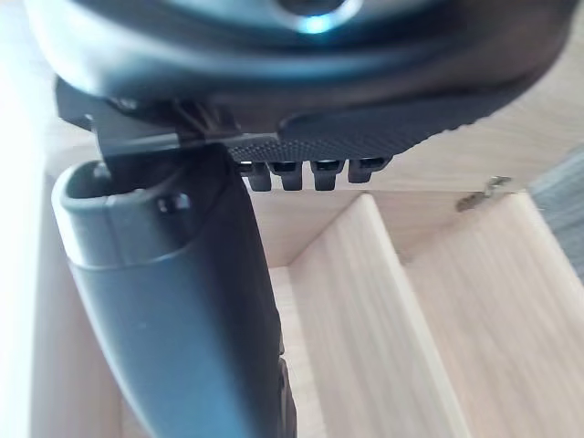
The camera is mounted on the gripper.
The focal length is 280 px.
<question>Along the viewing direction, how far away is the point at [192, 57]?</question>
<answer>43 millimetres</answer>
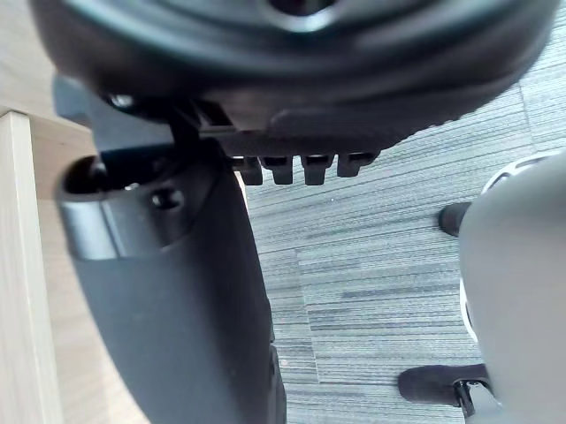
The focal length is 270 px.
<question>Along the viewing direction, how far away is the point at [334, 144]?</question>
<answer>73 millimetres</answer>
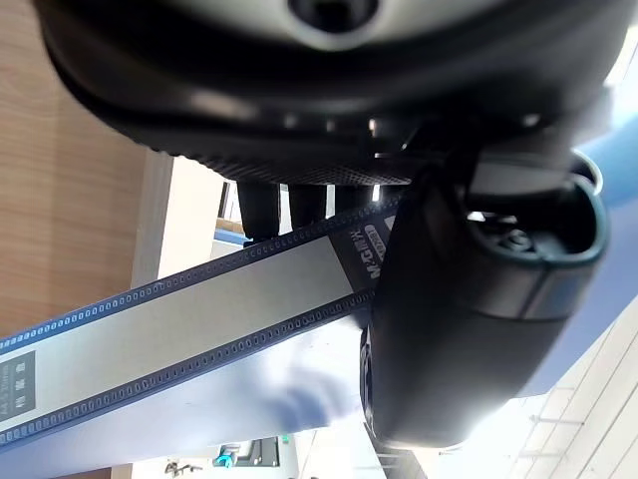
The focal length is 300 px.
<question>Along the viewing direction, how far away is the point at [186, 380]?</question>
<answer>89 millimetres</answer>
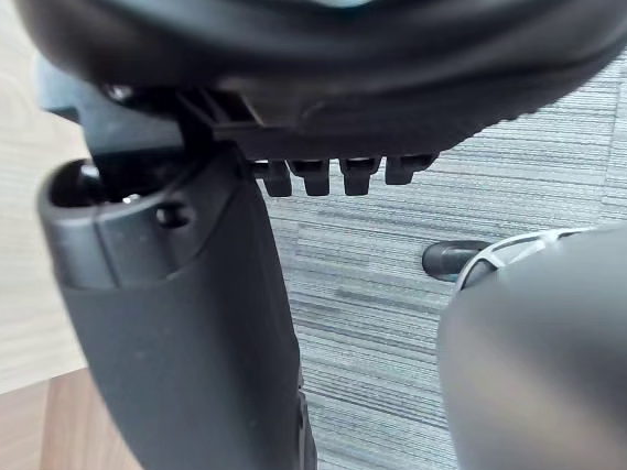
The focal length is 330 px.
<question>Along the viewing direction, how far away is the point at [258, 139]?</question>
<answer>67 millimetres</answer>
